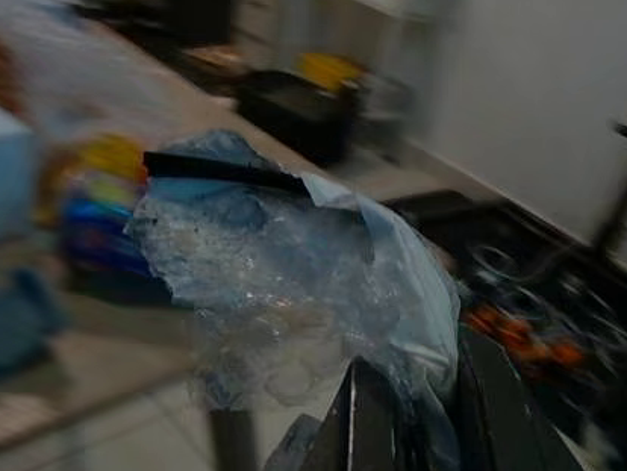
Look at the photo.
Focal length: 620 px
<question>Ranking pixel column 312, row 291 and pixel column 439, row 446 by distance from the camera, which comes out farther? Use a full sentence.</question>
<answer>Seen from the camera, of pixel column 312, row 291 and pixel column 439, row 446 the further one is pixel column 312, row 291.</answer>
<question>the depth at pixel column 171, row 171? Use a full sentence.</question>
<answer>The image puts pixel column 171, row 171 at a depth of 133 millimetres.</answer>
<question>Not the pixel distance, the real one: how far is pixel column 238, row 146 from pixel column 439, row 446? Reply in plain English.</question>
<answer>Straight-line distance, pixel column 238, row 146 to pixel column 439, row 446: 83 millimetres.</answer>
<question>Checking: how far is pixel column 205, row 197 from my camera right now? Use a full sentence.</question>
<answer>The scene depth at pixel column 205, row 197 is 132 millimetres.</answer>
<question>what is distance of pixel column 238, row 146 to the camera
Use a full sentence.</question>
<answer>The z-distance from the camera to pixel column 238, row 146 is 140 millimetres.</answer>
